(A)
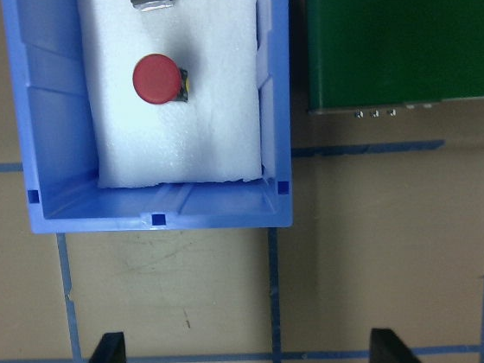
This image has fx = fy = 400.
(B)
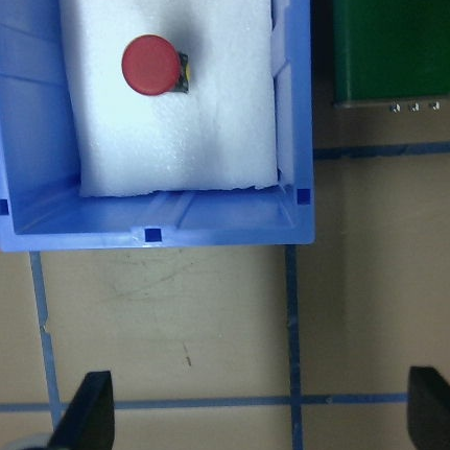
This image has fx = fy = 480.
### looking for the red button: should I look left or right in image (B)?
left

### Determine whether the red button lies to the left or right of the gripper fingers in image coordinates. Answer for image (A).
left

